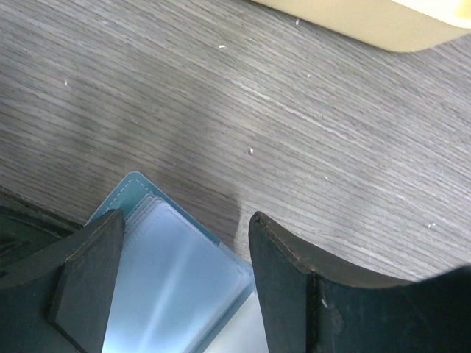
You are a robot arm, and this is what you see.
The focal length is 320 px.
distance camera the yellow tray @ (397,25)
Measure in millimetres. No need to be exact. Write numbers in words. one hundred thirty-seven millimetres
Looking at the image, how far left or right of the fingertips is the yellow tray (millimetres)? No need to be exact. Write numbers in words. ninety-three millimetres right
